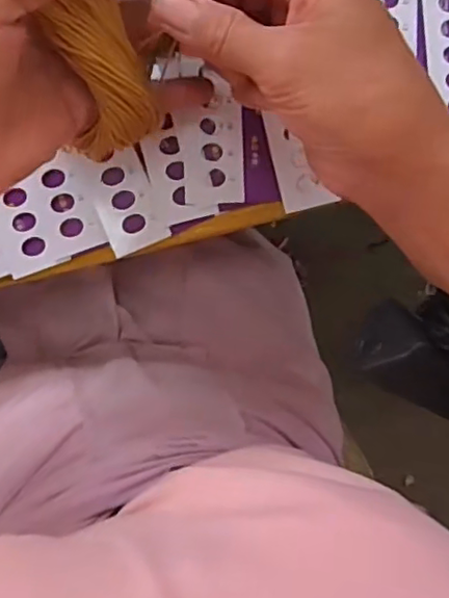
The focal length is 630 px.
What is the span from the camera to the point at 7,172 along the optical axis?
246 mm

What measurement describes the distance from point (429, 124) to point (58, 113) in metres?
0.152

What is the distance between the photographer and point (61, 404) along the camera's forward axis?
36.0 cm

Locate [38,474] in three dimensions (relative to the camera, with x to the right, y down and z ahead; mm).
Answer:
(-93, 86, 336)

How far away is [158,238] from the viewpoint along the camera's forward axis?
1.083 ft

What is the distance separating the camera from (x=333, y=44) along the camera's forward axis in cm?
21.7

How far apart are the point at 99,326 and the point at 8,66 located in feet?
0.743

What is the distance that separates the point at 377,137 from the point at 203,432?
20.0 centimetres

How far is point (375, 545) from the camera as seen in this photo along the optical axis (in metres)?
0.219

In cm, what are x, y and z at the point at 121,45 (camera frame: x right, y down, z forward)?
(-4.2, -10.6, 25.3)

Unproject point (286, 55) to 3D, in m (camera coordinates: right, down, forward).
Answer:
(0.023, -0.090, 0.222)

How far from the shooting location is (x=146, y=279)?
0.426m

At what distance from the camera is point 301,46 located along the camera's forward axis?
0.220 metres

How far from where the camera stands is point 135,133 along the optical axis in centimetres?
27.9

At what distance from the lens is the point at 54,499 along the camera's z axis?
323 millimetres
